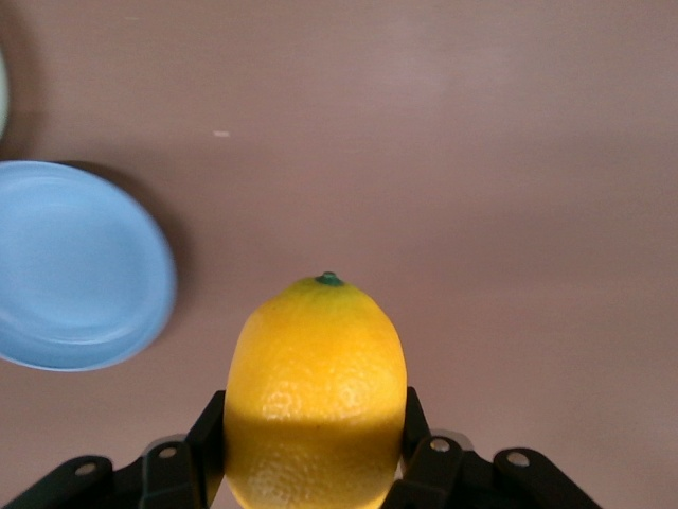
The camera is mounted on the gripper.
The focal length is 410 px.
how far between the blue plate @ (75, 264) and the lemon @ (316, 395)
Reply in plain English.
They're about 35.2 cm apart.

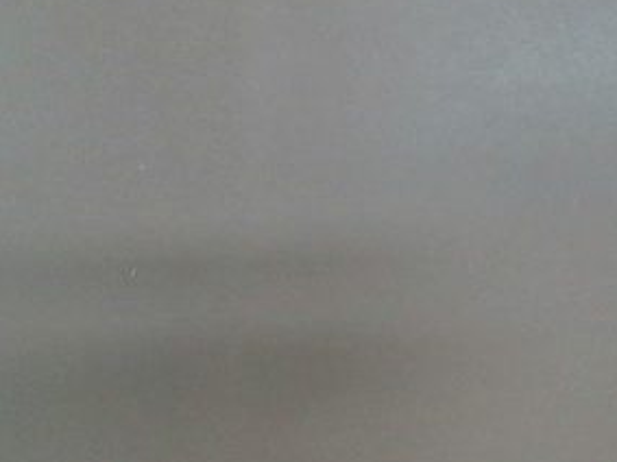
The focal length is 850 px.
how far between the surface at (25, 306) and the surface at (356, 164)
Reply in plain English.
They're about 28.3 cm apart.

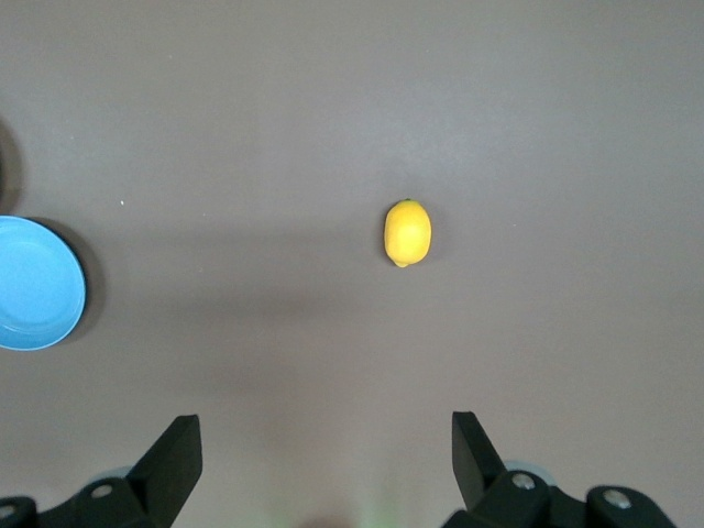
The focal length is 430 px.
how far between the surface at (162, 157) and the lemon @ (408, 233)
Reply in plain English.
They're about 35.7 cm apart.

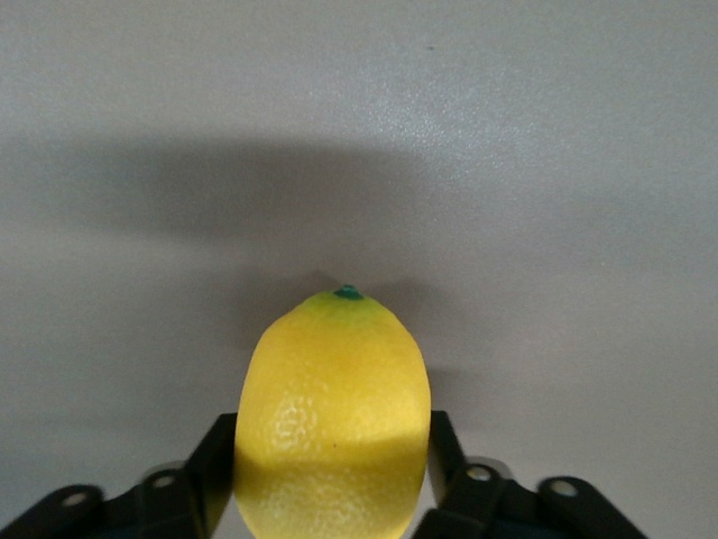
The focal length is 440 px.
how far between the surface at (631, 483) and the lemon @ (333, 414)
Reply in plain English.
They're about 14.3 cm apart.

